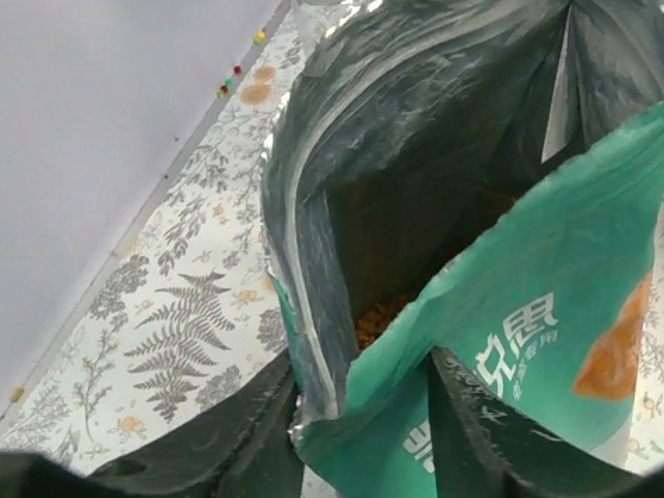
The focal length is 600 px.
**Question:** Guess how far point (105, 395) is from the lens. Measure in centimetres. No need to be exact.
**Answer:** I'd say 55 cm.

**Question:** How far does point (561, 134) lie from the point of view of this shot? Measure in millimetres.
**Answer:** The depth is 220 mm.

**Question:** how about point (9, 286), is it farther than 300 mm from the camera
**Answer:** yes

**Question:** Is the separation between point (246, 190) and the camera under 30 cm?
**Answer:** no

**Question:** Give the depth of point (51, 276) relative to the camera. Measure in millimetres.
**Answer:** Estimated at 600 mm.

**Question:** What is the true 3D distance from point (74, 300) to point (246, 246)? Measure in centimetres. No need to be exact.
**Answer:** approx 18 cm

